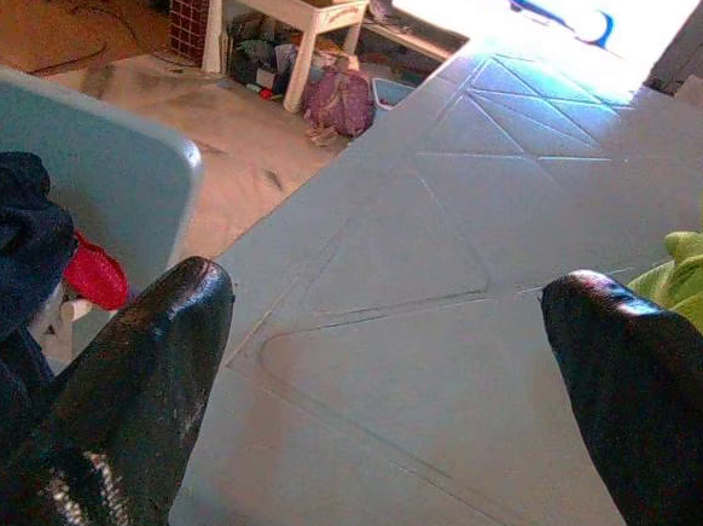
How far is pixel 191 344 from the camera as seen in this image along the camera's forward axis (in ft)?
0.260

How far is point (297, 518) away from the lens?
115mm

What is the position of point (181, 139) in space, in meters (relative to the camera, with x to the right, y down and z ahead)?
(-0.142, -0.103, 0.408)

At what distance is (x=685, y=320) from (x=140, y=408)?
0.265 feet

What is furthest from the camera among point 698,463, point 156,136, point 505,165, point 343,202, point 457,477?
point 156,136

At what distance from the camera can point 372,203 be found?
0.227m

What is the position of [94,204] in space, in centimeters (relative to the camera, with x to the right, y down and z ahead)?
(-22.2, -5.1, 42.2)

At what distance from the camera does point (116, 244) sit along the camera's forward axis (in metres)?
0.438

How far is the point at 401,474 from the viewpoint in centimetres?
13.2

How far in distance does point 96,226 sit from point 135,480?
42.3cm

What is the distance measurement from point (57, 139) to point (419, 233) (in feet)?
1.107

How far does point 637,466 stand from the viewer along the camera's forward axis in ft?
0.240

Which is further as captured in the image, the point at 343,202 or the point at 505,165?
the point at 505,165

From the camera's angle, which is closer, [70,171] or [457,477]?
[457,477]

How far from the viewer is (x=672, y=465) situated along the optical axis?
0.066 m

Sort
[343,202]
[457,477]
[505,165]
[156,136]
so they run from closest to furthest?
1. [457,477]
2. [343,202]
3. [505,165]
4. [156,136]

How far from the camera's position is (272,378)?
0.463 ft

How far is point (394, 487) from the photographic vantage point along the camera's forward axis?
12.9 centimetres

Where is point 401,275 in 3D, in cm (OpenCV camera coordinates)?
(2.0, 0.5, 19.3)

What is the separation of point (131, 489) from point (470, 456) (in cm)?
10.3

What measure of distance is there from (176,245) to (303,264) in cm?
29.6

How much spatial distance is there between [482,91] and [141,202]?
305 millimetres
